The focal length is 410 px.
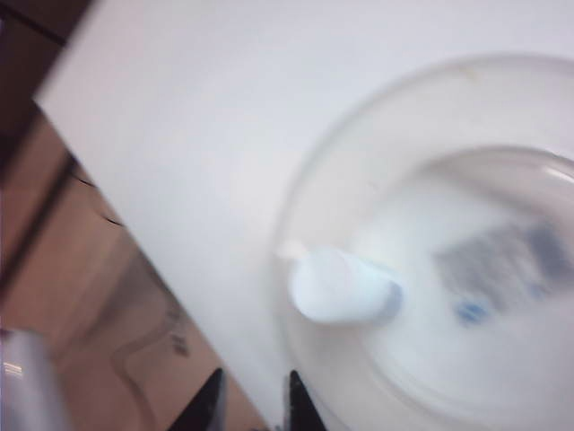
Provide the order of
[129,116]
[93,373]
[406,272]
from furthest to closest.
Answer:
[93,373] → [129,116] → [406,272]

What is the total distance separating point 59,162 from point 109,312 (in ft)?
2.53

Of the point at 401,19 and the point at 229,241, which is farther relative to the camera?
the point at 229,241

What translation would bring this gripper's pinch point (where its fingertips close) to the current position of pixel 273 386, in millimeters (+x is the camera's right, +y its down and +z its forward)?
(-2, 66, 150)

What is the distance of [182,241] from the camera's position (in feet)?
1.07

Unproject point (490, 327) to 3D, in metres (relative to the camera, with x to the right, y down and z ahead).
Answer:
(0.091, 0.052, 0.189)

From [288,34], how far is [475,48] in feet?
0.48

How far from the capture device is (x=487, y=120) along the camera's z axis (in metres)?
0.21

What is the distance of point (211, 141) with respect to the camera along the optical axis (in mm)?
339

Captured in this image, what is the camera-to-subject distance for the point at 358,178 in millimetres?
249

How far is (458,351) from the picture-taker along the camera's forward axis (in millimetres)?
195

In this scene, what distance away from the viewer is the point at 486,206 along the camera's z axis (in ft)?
0.67

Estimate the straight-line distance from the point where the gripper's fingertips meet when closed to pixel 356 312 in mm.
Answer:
86

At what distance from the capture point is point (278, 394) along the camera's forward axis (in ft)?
0.80

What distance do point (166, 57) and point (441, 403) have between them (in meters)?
0.39

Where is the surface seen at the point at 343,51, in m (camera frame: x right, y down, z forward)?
(0.036, -0.112, 0.282)

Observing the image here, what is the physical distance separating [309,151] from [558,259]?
0.15 m

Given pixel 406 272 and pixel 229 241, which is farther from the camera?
pixel 229 241

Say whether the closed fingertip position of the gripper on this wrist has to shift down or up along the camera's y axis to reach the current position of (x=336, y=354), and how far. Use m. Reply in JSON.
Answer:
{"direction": "down", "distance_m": 0.041}

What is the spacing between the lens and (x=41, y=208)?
1640 mm

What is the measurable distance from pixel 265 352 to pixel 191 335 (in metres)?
0.82

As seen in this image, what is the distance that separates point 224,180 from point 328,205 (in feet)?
0.33

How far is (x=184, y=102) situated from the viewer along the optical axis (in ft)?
1.23

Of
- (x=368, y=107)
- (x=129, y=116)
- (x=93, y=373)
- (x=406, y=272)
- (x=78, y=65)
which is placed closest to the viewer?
(x=406, y=272)

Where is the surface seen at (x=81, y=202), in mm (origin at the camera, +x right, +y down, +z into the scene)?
(-760, -42, 1477)

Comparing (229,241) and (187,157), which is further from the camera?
(187,157)

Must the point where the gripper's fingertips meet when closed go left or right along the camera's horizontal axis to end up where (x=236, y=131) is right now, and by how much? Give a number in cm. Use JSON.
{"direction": "left", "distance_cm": 3.6}
